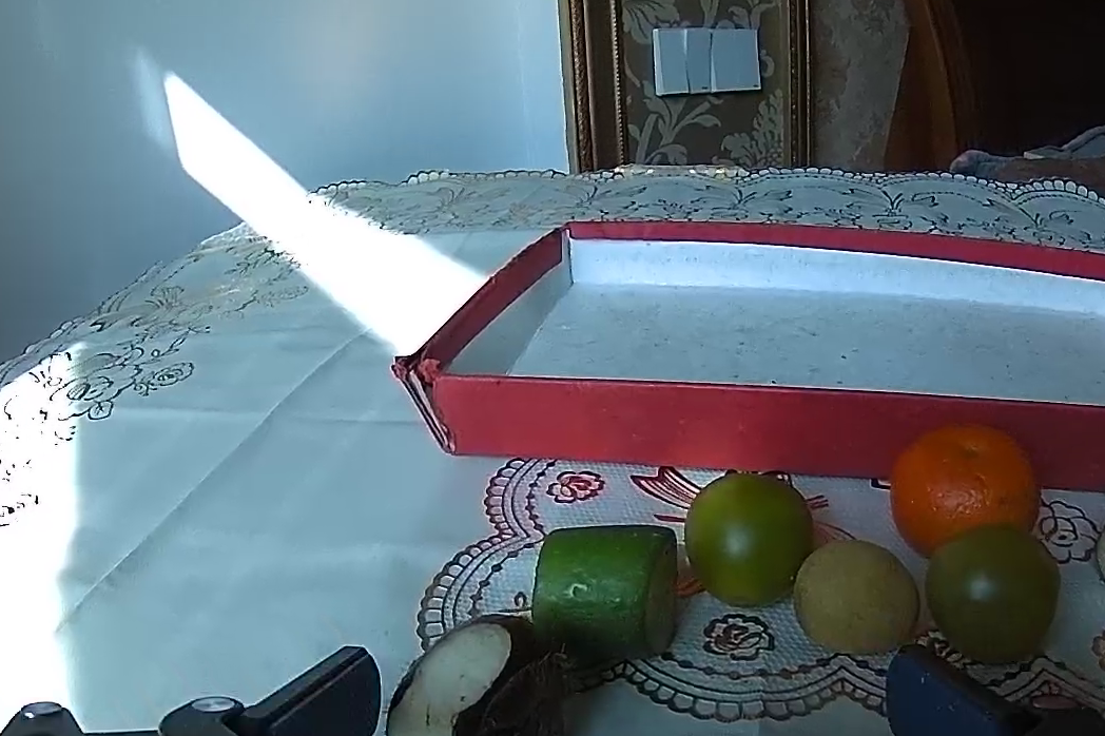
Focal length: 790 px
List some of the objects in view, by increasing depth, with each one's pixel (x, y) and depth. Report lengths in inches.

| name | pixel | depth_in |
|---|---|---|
| green tomato | [991, 592] | 6.5 |
| green cucumber piece | [603, 593] | 6.8 |
| green tomato | [748, 537] | 7.5 |
| white wall switch | [670, 51] | 35.6 |
| white wall switch | [699, 41] | 36.2 |
| white wall switch | [735, 64] | 38.0 |

